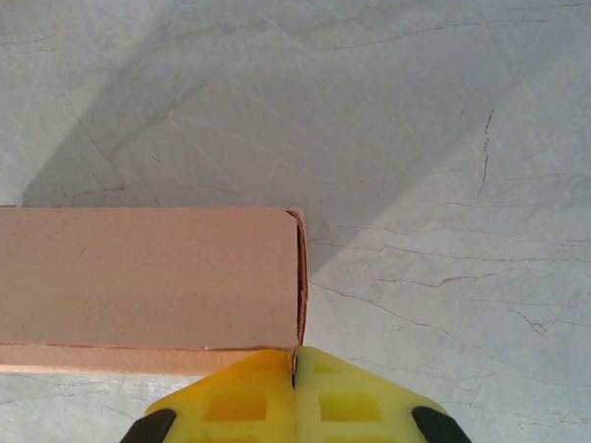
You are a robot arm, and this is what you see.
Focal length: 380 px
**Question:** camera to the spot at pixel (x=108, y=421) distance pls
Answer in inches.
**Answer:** approximately 7.9 inches

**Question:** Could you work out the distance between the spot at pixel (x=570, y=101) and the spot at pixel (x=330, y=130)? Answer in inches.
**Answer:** approximately 4.7 inches

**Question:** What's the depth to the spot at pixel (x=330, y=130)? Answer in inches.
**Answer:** approximately 7.7 inches

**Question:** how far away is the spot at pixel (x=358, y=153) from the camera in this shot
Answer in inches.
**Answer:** approximately 7.7 inches

